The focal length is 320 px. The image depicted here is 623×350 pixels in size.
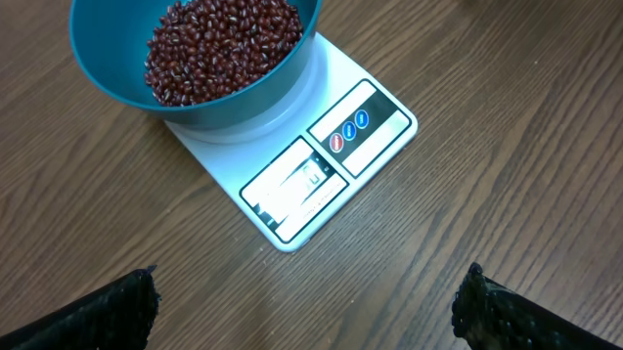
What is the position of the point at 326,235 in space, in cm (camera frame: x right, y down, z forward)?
(1.2, 4.7, 25.1)

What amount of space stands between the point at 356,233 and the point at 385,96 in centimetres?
11.3

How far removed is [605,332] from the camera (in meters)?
0.21

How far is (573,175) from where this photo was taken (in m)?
0.25

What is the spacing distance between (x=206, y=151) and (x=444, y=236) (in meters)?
0.20

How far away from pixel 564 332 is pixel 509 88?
0.27 metres

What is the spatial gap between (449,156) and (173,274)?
242 millimetres

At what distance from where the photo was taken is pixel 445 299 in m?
0.23

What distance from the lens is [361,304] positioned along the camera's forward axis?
23.3cm

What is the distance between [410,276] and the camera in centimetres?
23.6

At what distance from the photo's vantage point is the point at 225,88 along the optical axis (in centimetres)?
23.6

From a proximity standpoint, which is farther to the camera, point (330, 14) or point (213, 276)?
point (330, 14)

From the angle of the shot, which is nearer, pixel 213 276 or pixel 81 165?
pixel 213 276

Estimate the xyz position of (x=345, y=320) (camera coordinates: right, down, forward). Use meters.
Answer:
(0.025, 0.106, 0.231)

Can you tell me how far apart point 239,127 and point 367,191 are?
0.11 m

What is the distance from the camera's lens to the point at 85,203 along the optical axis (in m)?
0.28

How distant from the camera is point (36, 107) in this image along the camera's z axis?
0.31 metres

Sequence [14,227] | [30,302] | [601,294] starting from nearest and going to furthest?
[601,294] < [30,302] < [14,227]

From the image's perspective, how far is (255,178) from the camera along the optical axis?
0.25m

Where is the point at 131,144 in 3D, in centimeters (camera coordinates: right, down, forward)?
(-16.6, -2.8, 29.1)

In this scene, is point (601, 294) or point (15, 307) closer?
point (601, 294)

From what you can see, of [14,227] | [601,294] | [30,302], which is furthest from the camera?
[14,227]

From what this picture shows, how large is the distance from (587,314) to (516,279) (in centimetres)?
4.8
